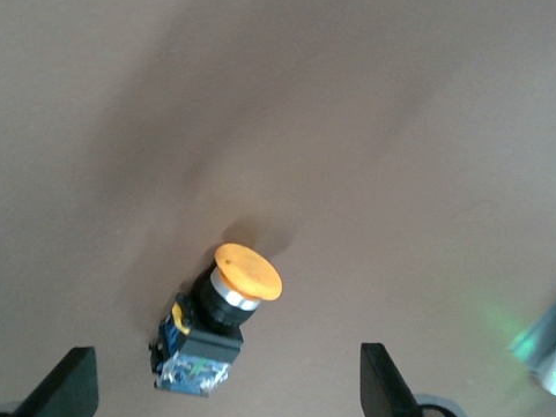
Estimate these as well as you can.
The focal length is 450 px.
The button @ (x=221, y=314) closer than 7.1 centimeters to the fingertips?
Yes.
